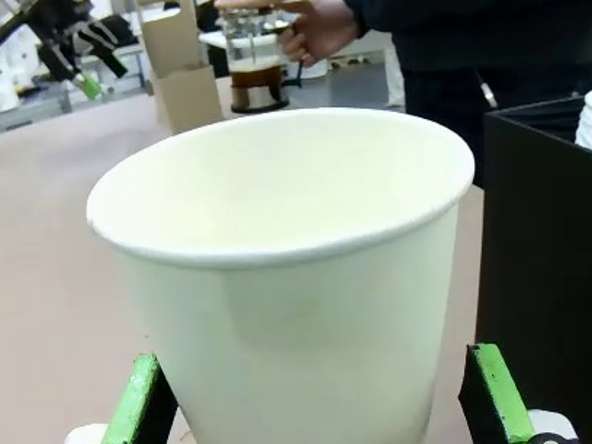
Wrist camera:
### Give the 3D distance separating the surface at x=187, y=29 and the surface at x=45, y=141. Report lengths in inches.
13.0 inches

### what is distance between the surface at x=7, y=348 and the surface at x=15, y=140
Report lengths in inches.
29.3 inches

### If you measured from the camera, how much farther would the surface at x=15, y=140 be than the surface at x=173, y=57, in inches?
5.0 inches

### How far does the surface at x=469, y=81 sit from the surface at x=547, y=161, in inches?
17.4 inches

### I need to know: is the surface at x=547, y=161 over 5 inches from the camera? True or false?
true

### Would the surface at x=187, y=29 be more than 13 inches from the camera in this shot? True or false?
true

